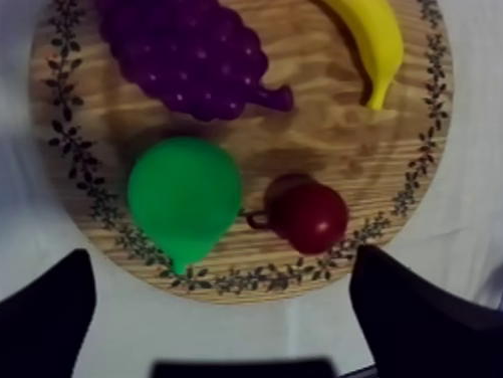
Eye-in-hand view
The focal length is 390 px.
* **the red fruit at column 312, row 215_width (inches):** 2.1
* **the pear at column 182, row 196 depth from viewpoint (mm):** 228
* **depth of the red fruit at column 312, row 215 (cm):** 26.1
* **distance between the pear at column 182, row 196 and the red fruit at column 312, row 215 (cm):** 9.3
